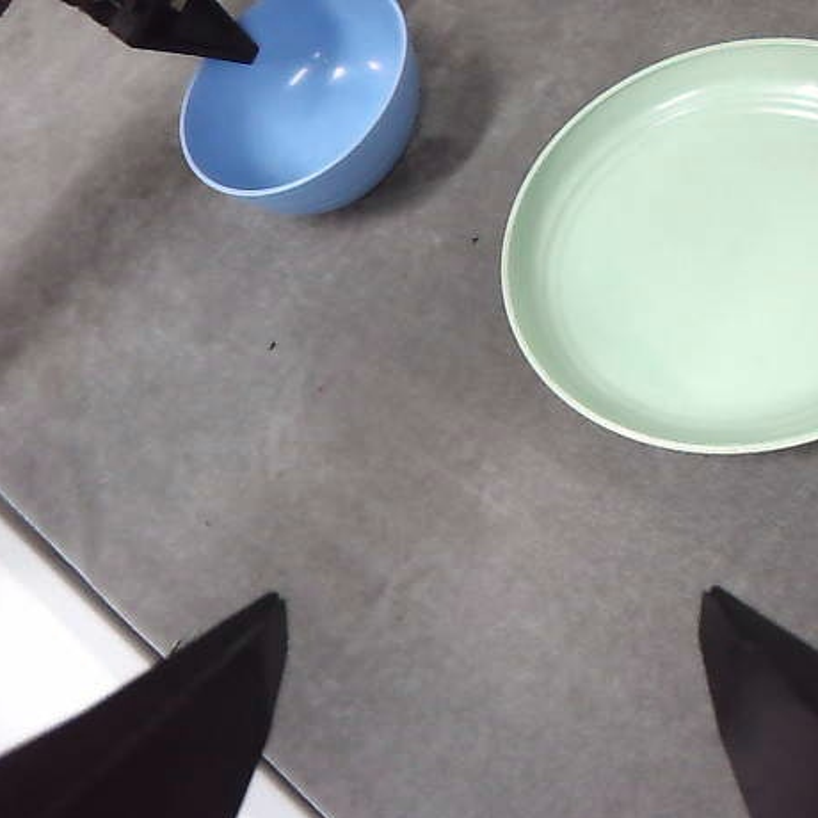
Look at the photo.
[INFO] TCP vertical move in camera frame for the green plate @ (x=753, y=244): Up
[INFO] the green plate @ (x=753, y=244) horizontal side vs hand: Right
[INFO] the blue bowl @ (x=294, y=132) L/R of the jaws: Left
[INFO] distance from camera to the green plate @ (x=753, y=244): 36.0 centimetres
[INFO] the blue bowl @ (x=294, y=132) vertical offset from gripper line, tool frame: Up: 6.1 centimetres
